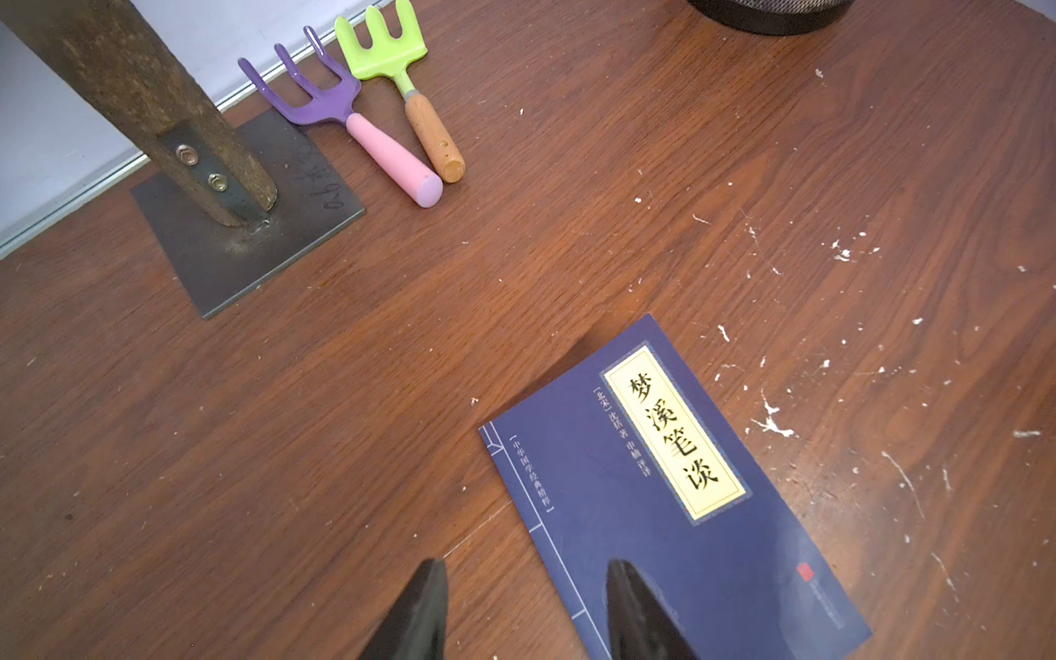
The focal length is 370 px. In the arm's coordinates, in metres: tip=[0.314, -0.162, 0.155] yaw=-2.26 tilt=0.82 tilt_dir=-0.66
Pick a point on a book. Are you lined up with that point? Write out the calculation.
Book: pixel (571, 486)
Going straight down, the gripper lands at: (535, 517)
Gap right in the picture ≈ 0.023 m
Gap up in the picture ≈ 0.016 m
Picture right, in the arm's axes = (cos(yaw), sin(yaw)) = (cos(-2.26), sin(-2.26)) = (-0.636, -0.772)
Picture up, in the arm's axes = (-sin(yaw), cos(yaw)) = (0.772, -0.636)
Move = gap right · picture right + gap up · picture up = 0.023 · (-0.636, -0.772) + 0.016 · (0.772, -0.636) = (-0.002, -0.028) m
Target = tip + move = (0.314, -0.162) + (-0.002, -0.028) = (0.312, -0.190) m
Distance to move = √((-0.002)² + (-0.028)²) = 0.028 m
Lined up (within 0.02 m)? 0.028 ≥ 0.02, so no
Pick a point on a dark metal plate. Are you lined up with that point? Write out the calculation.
Dark metal plate: pixel (286, 245)
Going straight down, the gripper lands at: (535, 517)
Gap right in the picture ≈ -0.195 m
Gap up in the picture ≈ 0.185 m
Picture right, in the arm's axes = (cos(yaw), sin(yaw)) = (cos(-2.26), sin(-2.26)) = (-0.636, -0.772)
Picture up, in the arm's axes = (-sin(yaw), cos(yaw)) = (0.772, -0.636)
Move = gap right · picture right + gap up · picture up = -0.195 · (-0.636, -0.772) + 0.185 · (0.772, -0.636) = (0.267, 0.033) m
Target = tip + move = (0.314, -0.162) + (0.267, 0.033) = (0.581, -0.129) m
Distance to move = √(0.267² + 0.033²) = 0.269 m
Lined up (within 0.02 m)? 0.269 ≥ 0.02, so no
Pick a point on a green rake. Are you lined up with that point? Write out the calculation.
Green rake: pixel (380, 49)
Going straight down, the gripper lands at: (535, 517)
Gap right in the picture ≈ -0.140 m
Gap up in the picture ≈ 0.378 m
Picture right, in the arm's axes = (cos(yaw), sin(yaw)) = (cos(-2.26), sin(-2.26)) = (-0.636, -0.772)
Picture up, in the arm's axes = (-sin(yaw), cos(yaw)) = (0.772, -0.636)
Move = gap right · picture right + gap up · picture up = -0.140 · (-0.636, -0.772) + 0.378 · (0.772, -0.636) = (0.381, -0.132) m
Target = tip + move = (0.314, -0.162) + (0.381, -0.132) = (0.695, -0.294) m
Distance to move = √(0.381² + (-0.132)²) = 0.403 m
Lined up (within 0.02 m)? 0.403 ≥ 0.02, so no
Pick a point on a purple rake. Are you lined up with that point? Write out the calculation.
Purple rake: pixel (319, 97)
Going straight down, the gripper lands at: (535, 517)
Gap right in the picture ≈ -0.193 m
Gap up in the picture ≈ 0.330 m
Picture right, in the arm's axes = (cos(yaw), sin(yaw)) = (cos(-2.26), sin(-2.26)) = (-0.636, -0.772)
Picture up, in the arm's axes = (-sin(yaw), cos(yaw)) = (0.772, -0.636)
Move = gap right · picture right + gap up · picture up = -0.193 · (-0.636, -0.772) + 0.330 · (0.772, -0.636) = (0.378, -0.061) m
Target = tip + move = (0.314, -0.162) + (0.378, -0.061) = (0.692, -0.223) m
Distance to move = √(0.378² + (-0.061)²) = 0.383 m
Lined up (within 0.02 m)? 0.383 ≥ 0.02, so no
